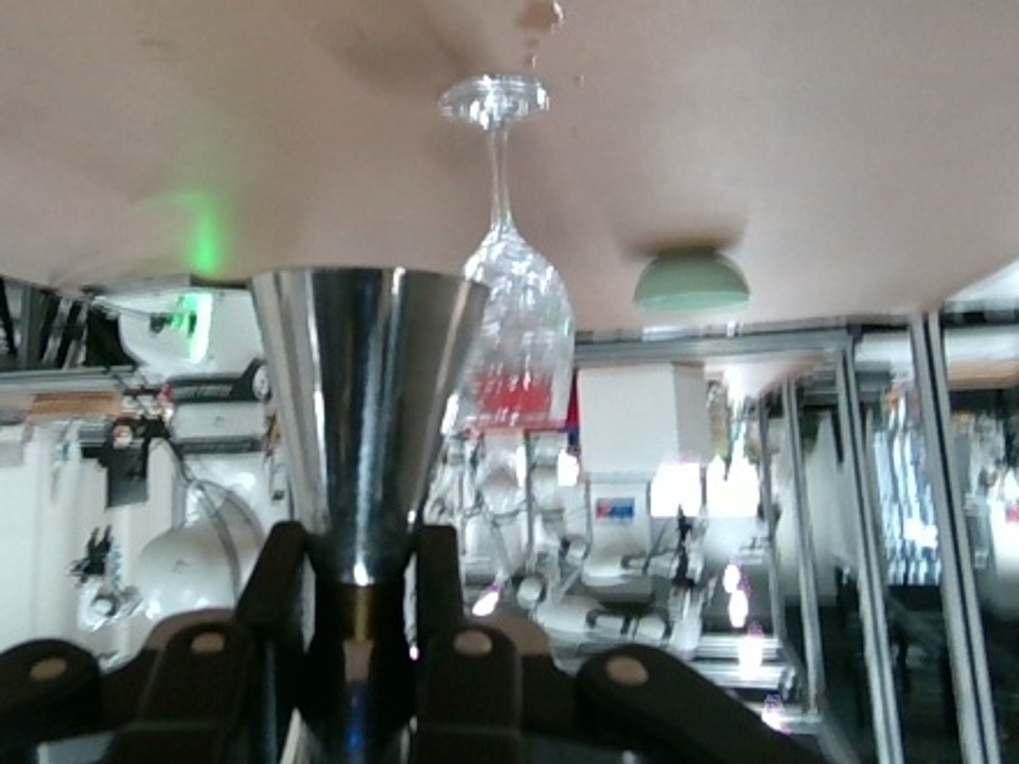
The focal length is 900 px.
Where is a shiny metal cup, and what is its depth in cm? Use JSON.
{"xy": [367, 341], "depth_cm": 13.0}
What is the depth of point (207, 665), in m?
0.11
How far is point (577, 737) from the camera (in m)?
0.11
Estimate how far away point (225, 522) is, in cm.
104.4
